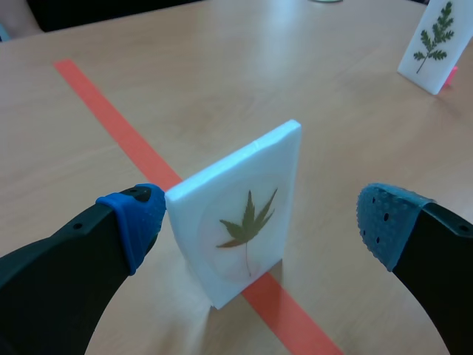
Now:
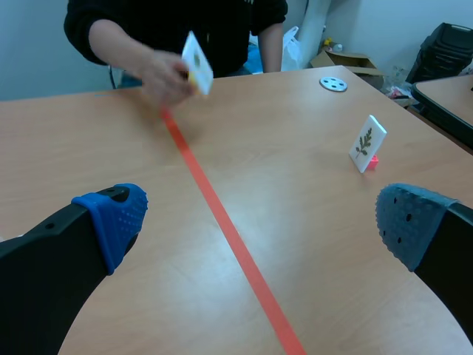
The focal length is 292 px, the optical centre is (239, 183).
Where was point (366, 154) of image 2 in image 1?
[443, 56]
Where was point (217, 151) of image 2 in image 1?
[175, 106]
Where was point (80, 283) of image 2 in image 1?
on the gripper
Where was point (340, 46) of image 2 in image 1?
out of view
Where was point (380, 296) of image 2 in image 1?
out of view
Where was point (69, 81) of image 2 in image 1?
out of view
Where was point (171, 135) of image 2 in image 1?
[80, 97]
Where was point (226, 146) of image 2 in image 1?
[191, 96]
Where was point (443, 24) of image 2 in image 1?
out of view
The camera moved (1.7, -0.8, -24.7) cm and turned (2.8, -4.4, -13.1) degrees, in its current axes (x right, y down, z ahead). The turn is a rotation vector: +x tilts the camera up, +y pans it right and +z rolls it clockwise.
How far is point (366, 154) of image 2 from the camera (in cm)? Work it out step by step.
In image 1: (443, 56)
Lens distortion: small
With the camera's turn undone = (443, 56) rotated by (-2.8, 4.4, 13.1) degrees = (498, 119)
Parallax in x = 498 - 366 = 132 px
Pixels from centre = 498 - 239 = 259 px
Depth = (focal length * move right - pixels from centre * move ahead) / parallax = (292 * 1.7 - 259 * (-24.7)) / 132 = (496.4 - (-6397.3)) / 132 = 6893.7 / 132 = 52.2 cm
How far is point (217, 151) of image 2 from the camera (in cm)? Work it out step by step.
In image 1: (175, 106)
Lens distortion: small
With the camera's turn undone = (175, 106) rotated by (-2.8, 4.4, 13.1) degrees = (216, 112)
Parallax in y = 112 - 151 = -39 px
Pixels from centre = 112 - 183 = -71 px
Depth = (focal length * move down - pixels from centre * move ahead) / parallax = (292 * (-0.8) - (-71) * (-24.7)) / (-39) = (-233.6 - 1753.7) / (-39) = -1987.3 / (-39) = 51.0 cm
